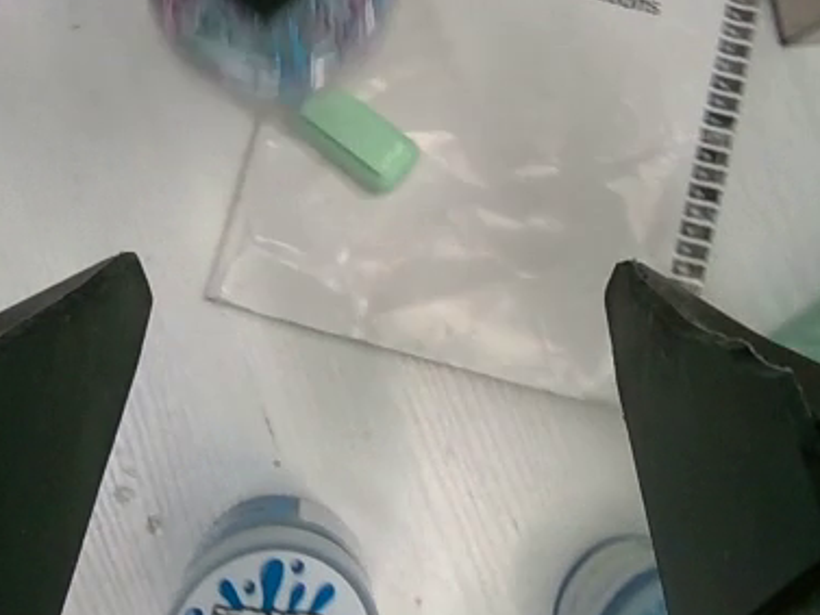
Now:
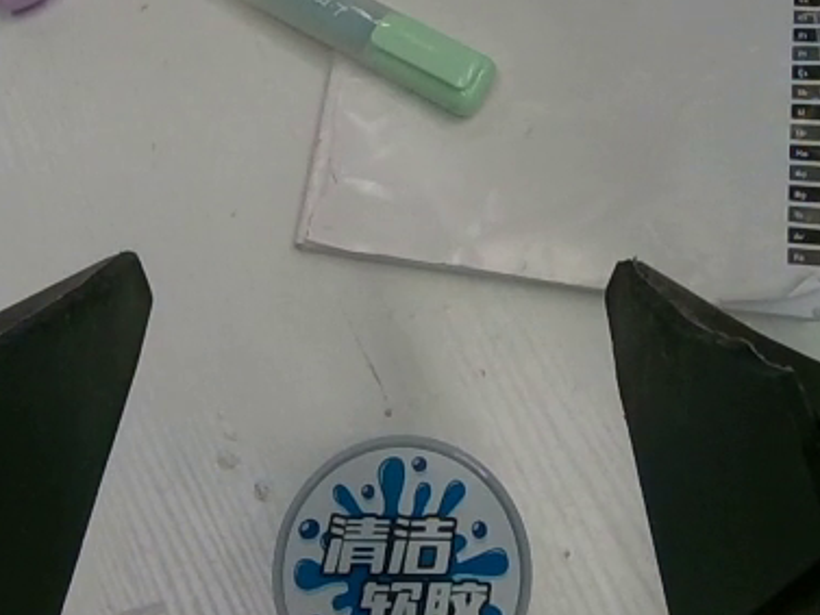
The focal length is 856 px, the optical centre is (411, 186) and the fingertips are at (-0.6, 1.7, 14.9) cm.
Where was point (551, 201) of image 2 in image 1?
[450, 285]
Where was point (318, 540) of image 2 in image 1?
out of view
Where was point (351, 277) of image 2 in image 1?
[256, 333]
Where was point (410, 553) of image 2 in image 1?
out of view
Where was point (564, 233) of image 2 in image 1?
[458, 318]
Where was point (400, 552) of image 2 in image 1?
out of view
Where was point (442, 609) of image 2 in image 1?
out of view
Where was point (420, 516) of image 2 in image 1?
[293, 611]
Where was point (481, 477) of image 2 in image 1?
[349, 580]
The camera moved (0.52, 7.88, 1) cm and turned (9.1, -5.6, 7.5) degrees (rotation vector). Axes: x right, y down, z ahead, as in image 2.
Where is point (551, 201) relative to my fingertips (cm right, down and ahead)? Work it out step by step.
Same point in image 1: (450, 285)
Lens distortion: small
Without the rotation = (450, 285) rotated by (-9.1, 5.6, -7.5) degrees = (559, 416)
Disparity in y = 416 - 201 = 215 px
Pixels from centre = 416 - 186 = 230 px
Depth = (focal length * move down - pixels from centre * move ahead) / disparity = (856 * 7.88 - 230 * 1) / 215 = (6745.28 - 230) / 215 = 6515.28 / 215 = 30.3 cm
Right of the camera = (x - centre x) * depth / focal length = (551 - 411) * 30.3 / 856 = 5.0 cm
Down from the camera = (y - centre y) * depth / focal length = (201 - 186) * 30.3 / 856 = 0.5 cm
From the fingertips = (right, down, depth) - fingertips = (5.0, 0.5, 30.3) - (-0.6, 1.7, 14.9) = (5.6, -1.2, 15.4) cm
If I closed now, would that point be between the fingertips? no
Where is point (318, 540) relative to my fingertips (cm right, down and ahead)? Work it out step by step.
Same point in image 1: out of view, so can't triangulate
Depth by eye ~ 21.0 cm
Right of the camera = (x - centre x) * depth / focal length = (318 - 411) * 21.0 / 856 = -2.3 cm
Down from the camera = (y - centre y) * depth / focal length = (540 - 186) * 21.0 / 856 = 8.7 cm
From the fingertips = (right, down, depth) - fingertips = (-2.3, 8.7, 21.0) - (-0.6, 1.7, 14.9) = (-1.7, 7.0, 6.1) cm
If I closed now, would that point be between the fingertips? no
